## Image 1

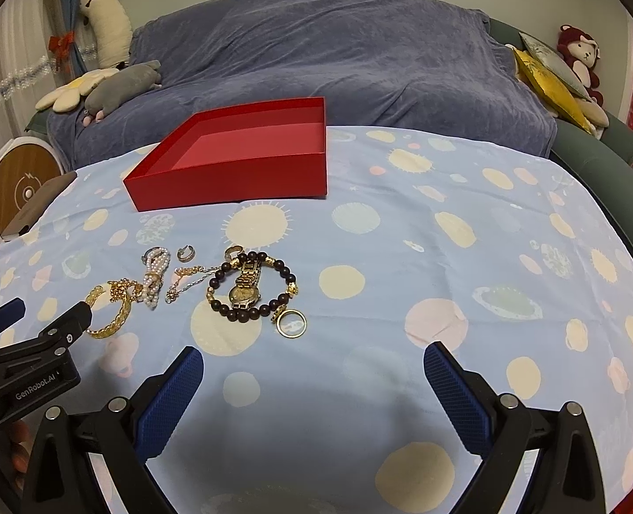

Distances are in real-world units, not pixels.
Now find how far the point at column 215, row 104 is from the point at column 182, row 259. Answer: They're about 775mm apart.
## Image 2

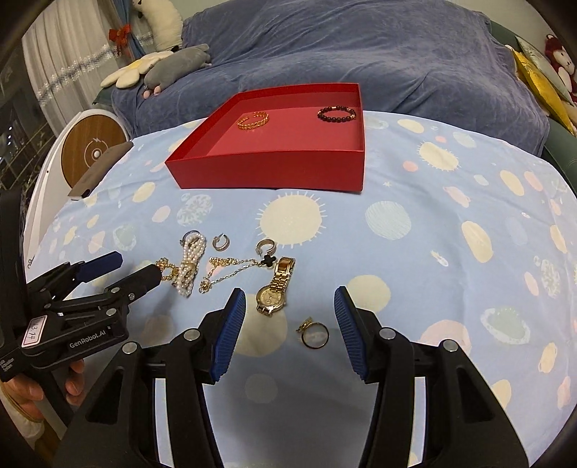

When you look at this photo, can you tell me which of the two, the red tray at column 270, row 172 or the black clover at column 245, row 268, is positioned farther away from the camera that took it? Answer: It's the red tray.
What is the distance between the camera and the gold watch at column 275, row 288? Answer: Around 170mm.
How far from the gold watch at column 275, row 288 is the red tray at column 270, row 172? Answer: Around 121mm.
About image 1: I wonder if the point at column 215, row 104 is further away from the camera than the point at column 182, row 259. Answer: yes
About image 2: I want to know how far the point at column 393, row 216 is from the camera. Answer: The depth is 199mm.
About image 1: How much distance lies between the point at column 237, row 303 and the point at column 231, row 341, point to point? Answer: Around 28mm, point to point.
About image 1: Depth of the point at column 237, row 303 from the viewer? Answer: 187mm or so.
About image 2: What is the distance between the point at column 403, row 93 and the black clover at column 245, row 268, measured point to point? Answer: 775mm
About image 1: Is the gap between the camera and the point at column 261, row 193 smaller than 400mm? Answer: yes
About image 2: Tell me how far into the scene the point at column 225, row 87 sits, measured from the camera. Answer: I'd say 739mm.
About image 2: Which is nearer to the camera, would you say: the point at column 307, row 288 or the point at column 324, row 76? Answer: The point at column 307, row 288.
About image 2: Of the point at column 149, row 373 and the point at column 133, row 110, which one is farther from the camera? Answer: The more distant is the point at column 133, row 110.
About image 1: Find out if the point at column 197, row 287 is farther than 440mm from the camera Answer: no
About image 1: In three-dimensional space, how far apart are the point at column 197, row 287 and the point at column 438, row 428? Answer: Somewhere around 203mm.
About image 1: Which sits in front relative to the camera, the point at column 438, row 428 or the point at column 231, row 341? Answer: the point at column 438, row 428
